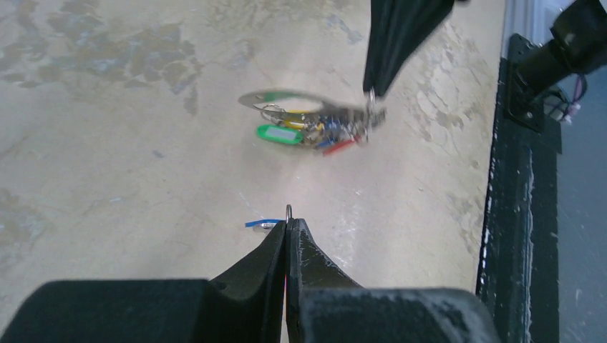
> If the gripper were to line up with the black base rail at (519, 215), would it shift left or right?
Right
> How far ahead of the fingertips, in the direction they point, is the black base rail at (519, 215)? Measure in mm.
148 millimeters
